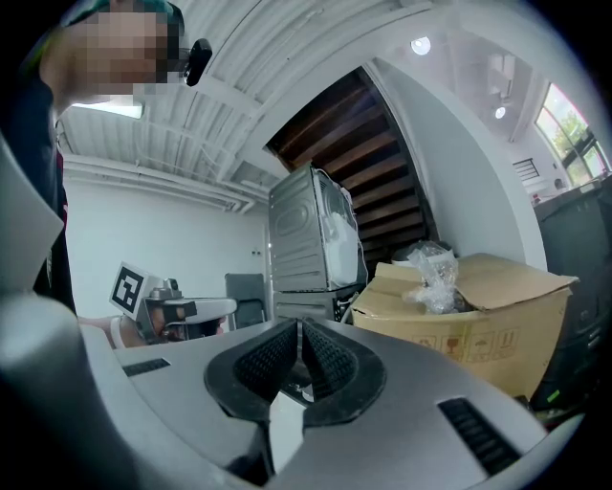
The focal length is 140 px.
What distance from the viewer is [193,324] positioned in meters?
0.156

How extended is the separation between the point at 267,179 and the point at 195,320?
231.7cm

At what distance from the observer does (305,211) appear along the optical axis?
0.872 metres

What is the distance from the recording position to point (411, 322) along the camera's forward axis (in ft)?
0.780

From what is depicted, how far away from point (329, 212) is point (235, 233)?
6.579 feet

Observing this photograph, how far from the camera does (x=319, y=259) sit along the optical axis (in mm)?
769

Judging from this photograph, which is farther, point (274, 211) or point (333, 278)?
point (274, 211)

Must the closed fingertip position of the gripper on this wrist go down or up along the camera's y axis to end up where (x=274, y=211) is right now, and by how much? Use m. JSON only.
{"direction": "up", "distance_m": 0.313}

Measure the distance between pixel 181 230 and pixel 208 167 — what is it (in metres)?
1.017

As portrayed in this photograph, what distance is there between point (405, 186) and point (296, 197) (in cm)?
133.1

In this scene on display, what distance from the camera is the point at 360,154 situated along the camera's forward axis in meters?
1.327

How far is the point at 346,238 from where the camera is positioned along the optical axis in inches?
34.75

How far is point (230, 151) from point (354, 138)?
4.429 feet

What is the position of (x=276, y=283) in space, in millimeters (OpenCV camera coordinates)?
(-194, 265, 978)

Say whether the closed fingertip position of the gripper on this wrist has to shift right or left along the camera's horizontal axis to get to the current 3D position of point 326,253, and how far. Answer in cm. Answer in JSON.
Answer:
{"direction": "right", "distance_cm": 12.5}

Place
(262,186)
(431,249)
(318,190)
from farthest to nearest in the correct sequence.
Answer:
(262,186) > (318,190) > (431,249)

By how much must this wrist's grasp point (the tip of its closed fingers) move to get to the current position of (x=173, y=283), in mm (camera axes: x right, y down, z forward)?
(-213, 11, 82)

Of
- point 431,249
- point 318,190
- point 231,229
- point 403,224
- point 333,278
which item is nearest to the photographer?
point 431,249

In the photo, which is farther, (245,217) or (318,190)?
(245,217)

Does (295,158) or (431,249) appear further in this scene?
(295,158)

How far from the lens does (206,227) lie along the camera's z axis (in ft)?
6.695

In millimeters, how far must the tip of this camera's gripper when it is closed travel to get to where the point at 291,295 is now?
810

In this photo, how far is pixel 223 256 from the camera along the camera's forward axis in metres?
2.096

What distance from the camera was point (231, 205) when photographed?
89.63 inches

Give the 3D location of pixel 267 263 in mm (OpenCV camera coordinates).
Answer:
(-693, 332, 2610)

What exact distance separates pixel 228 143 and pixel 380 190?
1961 mm

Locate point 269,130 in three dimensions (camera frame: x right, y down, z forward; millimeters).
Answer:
(-356, -1155, 1199)
